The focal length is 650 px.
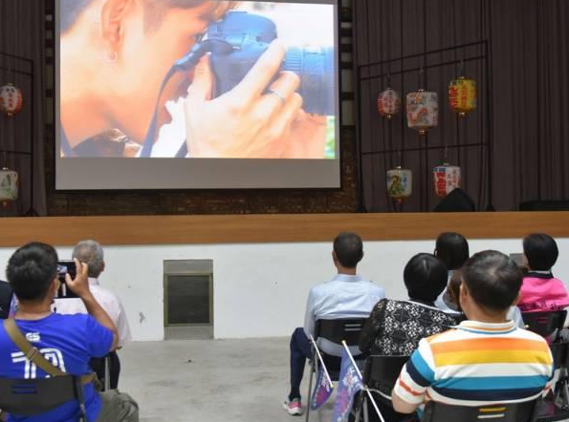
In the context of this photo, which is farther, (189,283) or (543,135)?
(543,135)

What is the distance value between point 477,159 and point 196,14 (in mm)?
3605

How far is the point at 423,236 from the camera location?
529cm

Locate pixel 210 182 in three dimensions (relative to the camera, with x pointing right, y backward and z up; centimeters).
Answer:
(-79, -691, 30)

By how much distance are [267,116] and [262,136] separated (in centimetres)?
21

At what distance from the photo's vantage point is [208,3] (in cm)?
681

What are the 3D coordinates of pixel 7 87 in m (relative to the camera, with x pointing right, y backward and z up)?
(-2.75, -6.28, 1.23)

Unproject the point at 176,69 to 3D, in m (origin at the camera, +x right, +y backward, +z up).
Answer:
(-1.13, -6.68, 1.48)

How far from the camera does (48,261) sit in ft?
5.84

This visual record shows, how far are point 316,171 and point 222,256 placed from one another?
252cm

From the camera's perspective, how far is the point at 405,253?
5.25m

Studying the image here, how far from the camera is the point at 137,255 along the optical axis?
15.8 ft

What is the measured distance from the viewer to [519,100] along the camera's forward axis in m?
7.75

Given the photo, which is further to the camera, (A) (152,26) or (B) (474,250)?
(A) (152,26)

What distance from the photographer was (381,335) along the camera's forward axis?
2.12 metres

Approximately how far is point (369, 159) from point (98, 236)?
3.62 meters

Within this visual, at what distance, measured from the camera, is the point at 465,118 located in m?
7.62

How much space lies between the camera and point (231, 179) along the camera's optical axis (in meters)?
6.97

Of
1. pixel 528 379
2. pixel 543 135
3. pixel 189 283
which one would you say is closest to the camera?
pixel 528 379

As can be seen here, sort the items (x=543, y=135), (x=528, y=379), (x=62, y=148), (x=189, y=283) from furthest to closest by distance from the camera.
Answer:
(x=543, y=135)
(x=62, y=148)
(x=189, y=283)
(x=528, y=379)

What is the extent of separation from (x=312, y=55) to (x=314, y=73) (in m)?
0.20

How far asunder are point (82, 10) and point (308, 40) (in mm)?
2387

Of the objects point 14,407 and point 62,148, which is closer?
point 14,407
